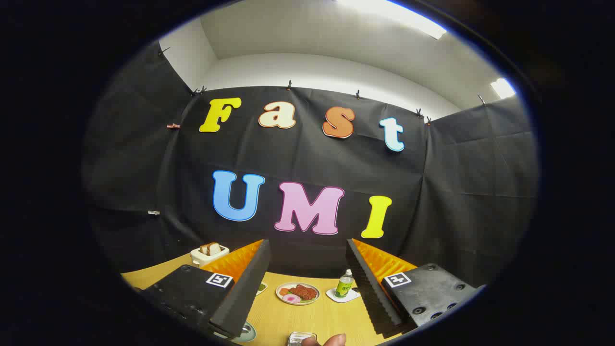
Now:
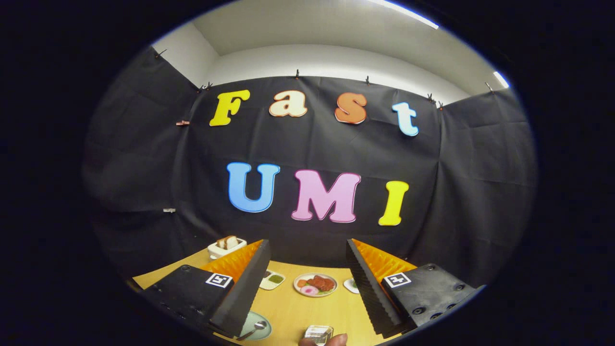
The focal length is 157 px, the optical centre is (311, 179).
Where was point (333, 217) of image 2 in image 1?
[315, 229]
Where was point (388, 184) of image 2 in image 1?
[371, 199]
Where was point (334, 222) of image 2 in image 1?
[316, 234]
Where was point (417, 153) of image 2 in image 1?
[402, 168]
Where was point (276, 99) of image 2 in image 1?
[266, 109]
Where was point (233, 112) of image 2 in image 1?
[223, 119]
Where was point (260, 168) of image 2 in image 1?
[245, 178]
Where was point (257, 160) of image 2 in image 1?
[243, 170]
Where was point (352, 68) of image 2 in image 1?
[344, 81]
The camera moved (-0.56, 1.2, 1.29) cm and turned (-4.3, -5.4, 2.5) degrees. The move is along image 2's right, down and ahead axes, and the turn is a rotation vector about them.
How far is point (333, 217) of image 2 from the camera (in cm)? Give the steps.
Match in image 1: (315, 229)
Lens distortion: too large to triangulate
Estimated depth ≈ 79.8 cm
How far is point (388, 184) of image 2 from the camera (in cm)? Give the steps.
Match in image 1: (371, 199)
Lens distortion: too large to triangulate
Estimated depth ≈ 78.1 cm
